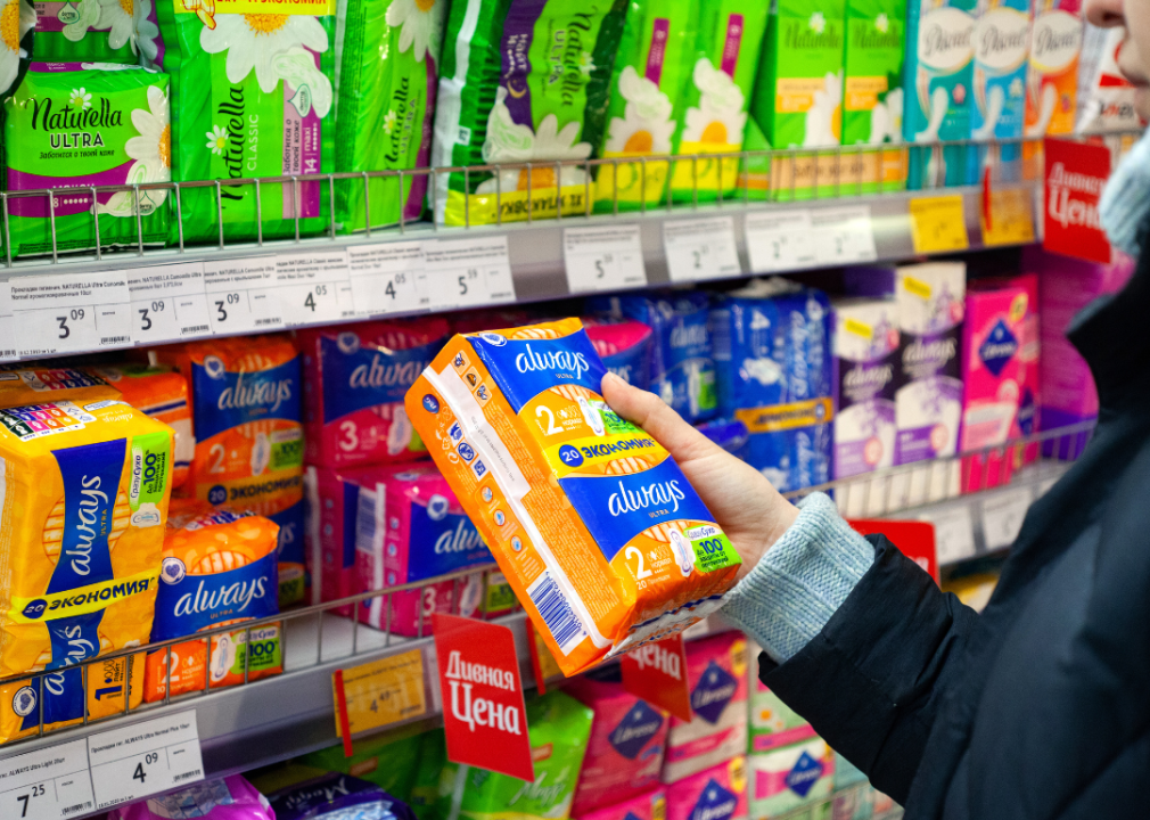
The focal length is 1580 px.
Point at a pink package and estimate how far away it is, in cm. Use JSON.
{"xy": [416, 549], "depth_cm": 101.4}
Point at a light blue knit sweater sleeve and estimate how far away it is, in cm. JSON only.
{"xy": [799, 580], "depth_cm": 93.4}
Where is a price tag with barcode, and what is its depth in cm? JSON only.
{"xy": [71, 312], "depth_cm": 85.2}
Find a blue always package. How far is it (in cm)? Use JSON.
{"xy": [778, 378], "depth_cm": 120.5}
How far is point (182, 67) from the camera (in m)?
0.913
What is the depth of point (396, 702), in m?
0.988
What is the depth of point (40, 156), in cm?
87.7
